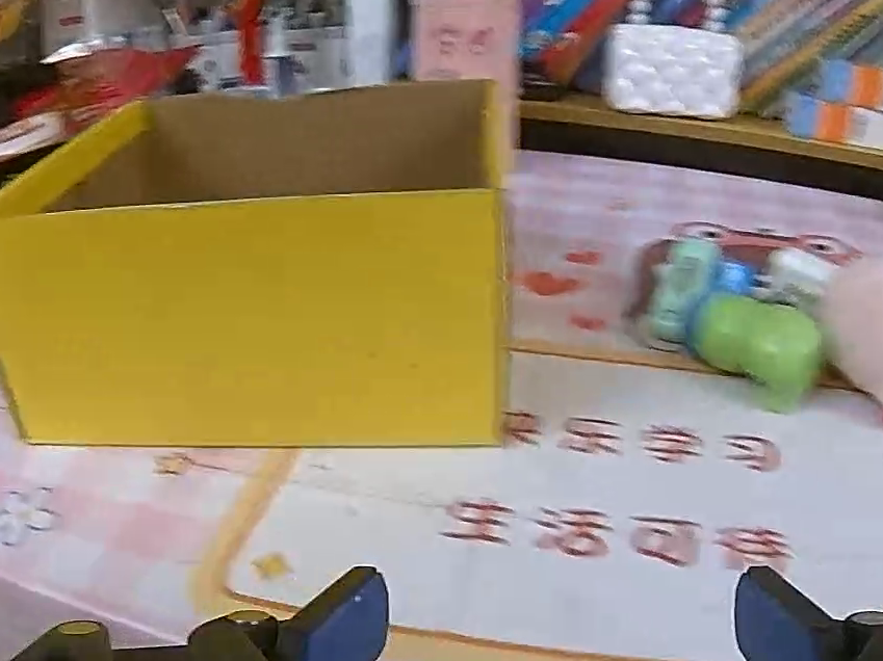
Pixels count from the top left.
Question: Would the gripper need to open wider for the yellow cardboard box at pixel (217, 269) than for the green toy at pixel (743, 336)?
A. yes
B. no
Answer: A. yes

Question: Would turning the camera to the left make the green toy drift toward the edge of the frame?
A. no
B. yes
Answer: B. yes

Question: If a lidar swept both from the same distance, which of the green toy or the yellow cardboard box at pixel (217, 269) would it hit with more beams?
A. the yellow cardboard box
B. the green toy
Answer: A. the yellow cardboard box

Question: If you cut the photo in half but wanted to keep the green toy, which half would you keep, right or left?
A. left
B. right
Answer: B. right

